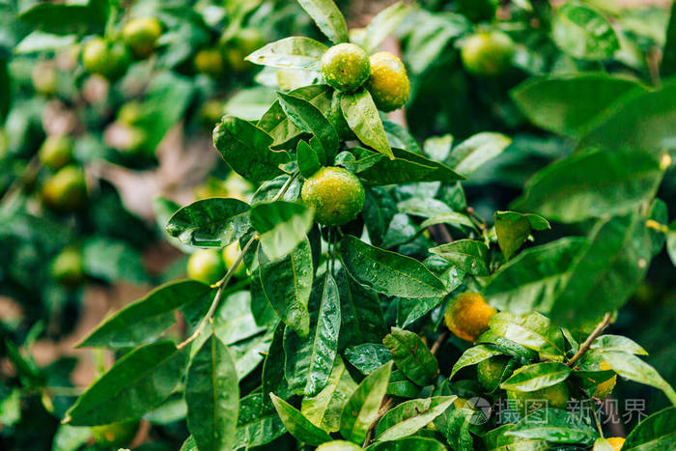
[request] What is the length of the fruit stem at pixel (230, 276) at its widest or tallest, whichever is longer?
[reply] It's 13.7 centimeters long.
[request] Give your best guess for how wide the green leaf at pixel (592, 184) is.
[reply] Roughly 3.2 centimeters.
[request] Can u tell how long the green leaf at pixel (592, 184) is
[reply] Roughly 7.6 centimeters.
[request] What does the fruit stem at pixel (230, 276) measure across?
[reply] That'd be about 0.4 centimeters.
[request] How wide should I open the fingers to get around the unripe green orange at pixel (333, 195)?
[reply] I'd put it at 4.0 centimeters.
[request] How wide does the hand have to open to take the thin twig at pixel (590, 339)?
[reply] About 0.4 centimeters, judging by the image.
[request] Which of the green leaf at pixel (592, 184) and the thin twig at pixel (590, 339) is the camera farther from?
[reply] The thin twig sits farther back.
